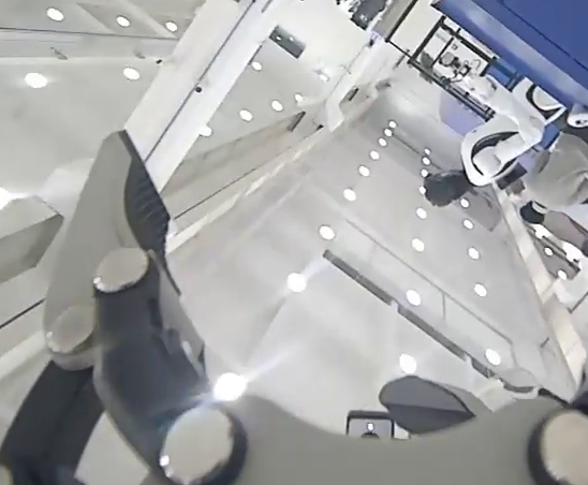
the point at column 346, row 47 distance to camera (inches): 249.9
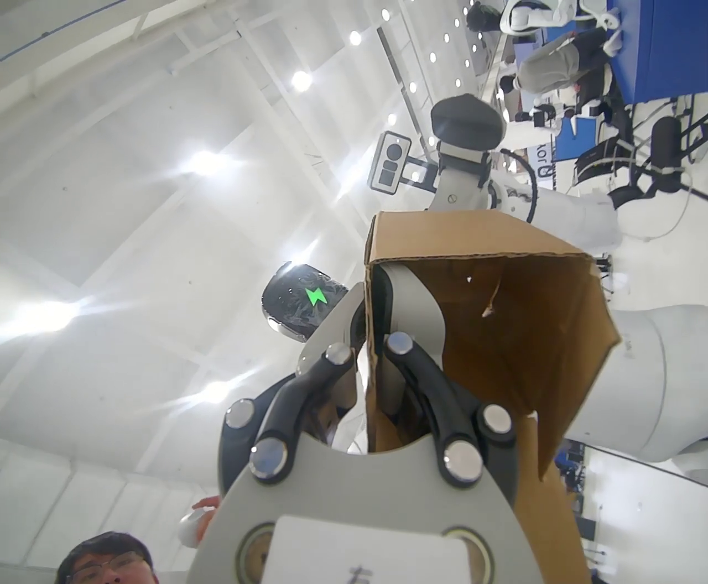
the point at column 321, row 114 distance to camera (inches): 152.2
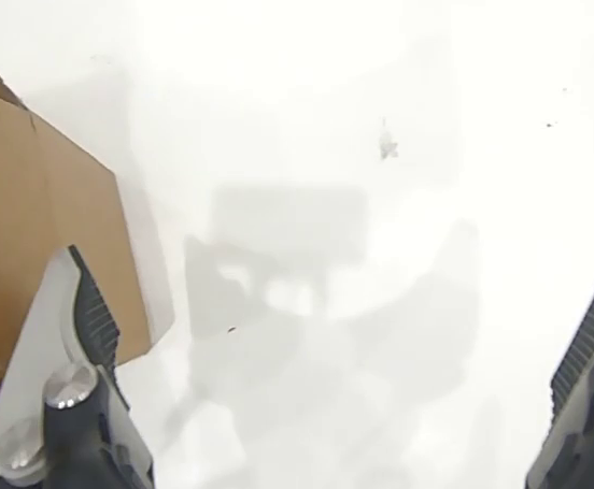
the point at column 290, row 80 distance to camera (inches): 9.1
